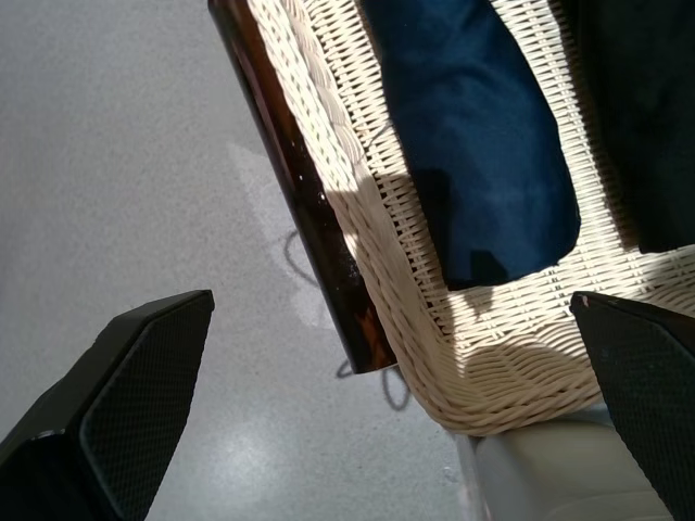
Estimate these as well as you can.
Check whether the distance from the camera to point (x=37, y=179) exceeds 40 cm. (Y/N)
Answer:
Y
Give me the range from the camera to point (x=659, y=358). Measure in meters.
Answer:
approximately 0.074 m
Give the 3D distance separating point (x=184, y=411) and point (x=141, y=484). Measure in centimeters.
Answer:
approximately 1.9 cm
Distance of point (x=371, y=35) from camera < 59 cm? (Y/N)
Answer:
Y
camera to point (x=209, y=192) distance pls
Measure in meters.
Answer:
approximately 0.639 m
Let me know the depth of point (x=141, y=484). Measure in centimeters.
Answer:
approximately 7.6 cm
